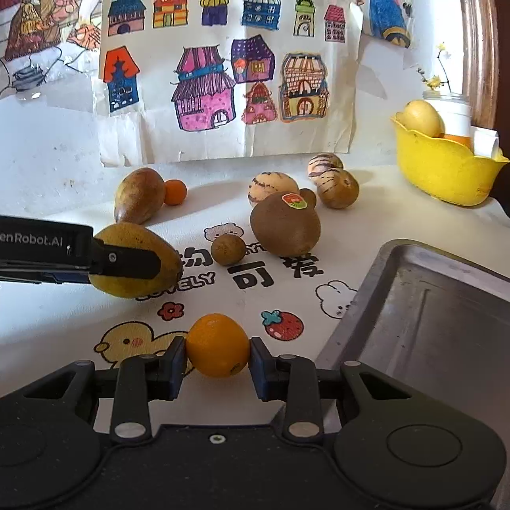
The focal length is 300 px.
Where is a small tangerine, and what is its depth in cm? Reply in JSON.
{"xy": [175, 191], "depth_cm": 32.9}
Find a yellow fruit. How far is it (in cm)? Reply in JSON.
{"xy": [420, 118], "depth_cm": 27.2}
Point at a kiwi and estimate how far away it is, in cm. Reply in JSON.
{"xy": [286, 226], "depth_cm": 22.6}
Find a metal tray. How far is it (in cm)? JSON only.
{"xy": [444, 337], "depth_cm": 16.5}
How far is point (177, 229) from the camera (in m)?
0.298
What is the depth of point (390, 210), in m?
0.313
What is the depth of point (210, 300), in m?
0.217
